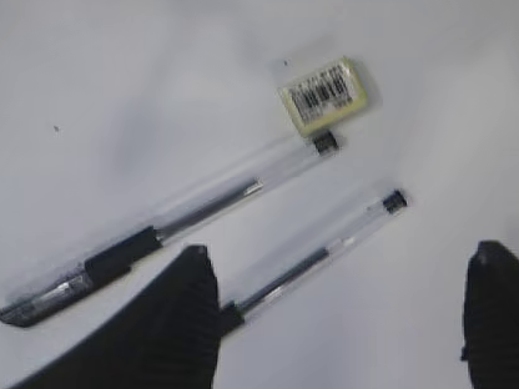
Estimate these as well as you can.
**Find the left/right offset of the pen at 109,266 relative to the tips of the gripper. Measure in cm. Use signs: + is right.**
-9.1

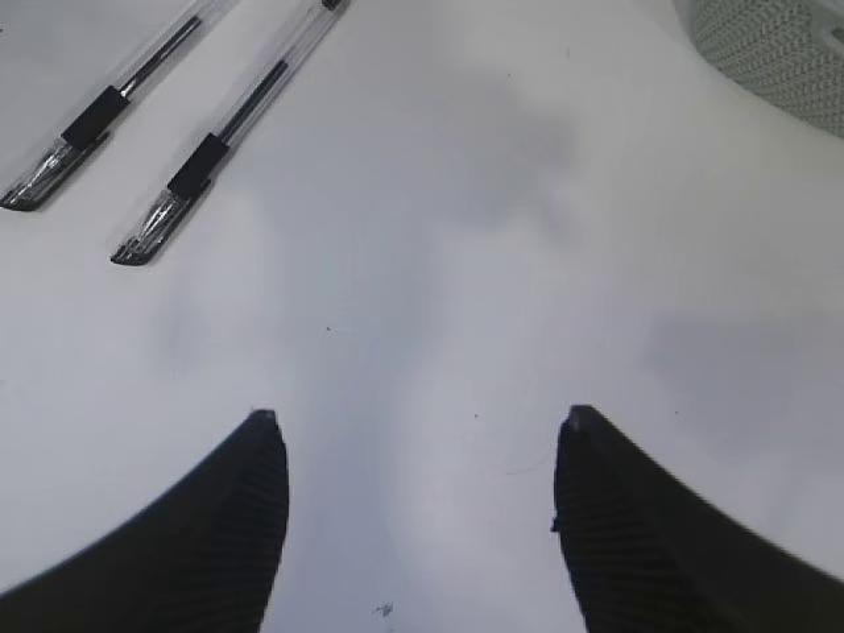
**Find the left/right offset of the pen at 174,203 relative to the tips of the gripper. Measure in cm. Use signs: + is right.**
-10.0

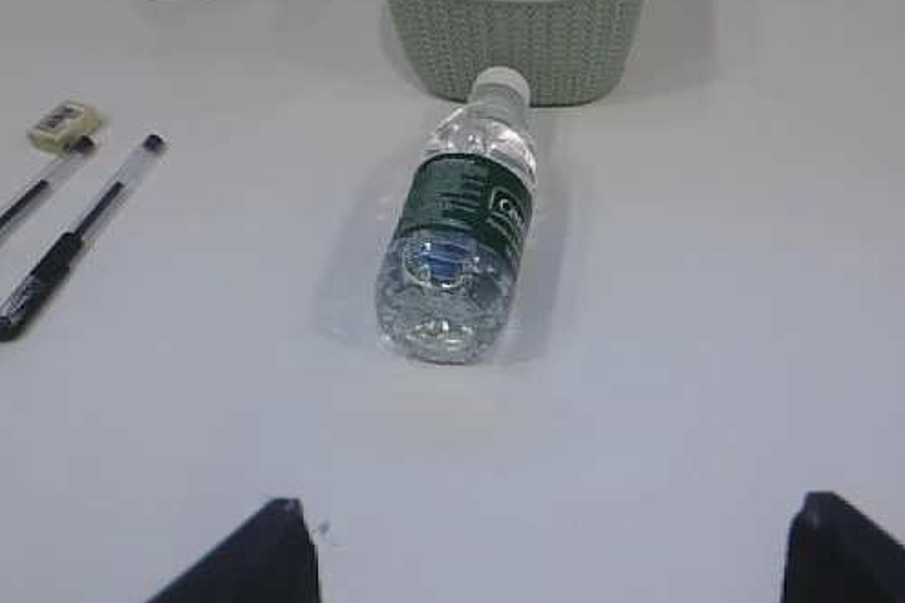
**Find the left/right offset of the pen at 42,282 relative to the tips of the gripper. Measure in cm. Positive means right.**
-23.8

